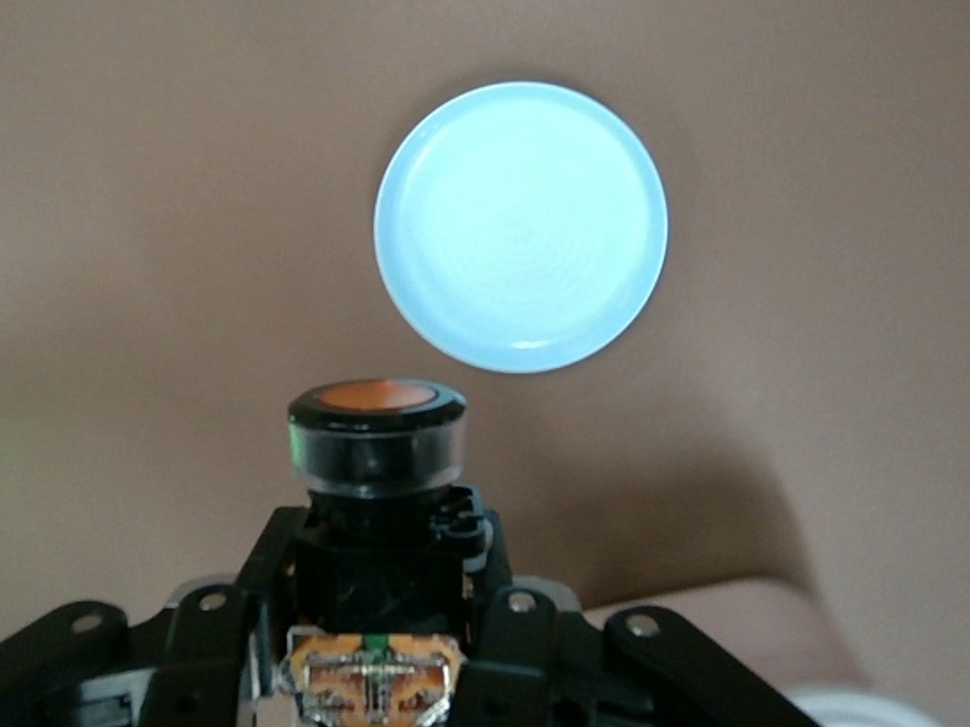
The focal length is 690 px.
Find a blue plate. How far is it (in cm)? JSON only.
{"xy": [521, 220], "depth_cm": 45.2}
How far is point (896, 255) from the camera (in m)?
0.421
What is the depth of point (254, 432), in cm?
53.2
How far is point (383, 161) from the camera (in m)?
0.463
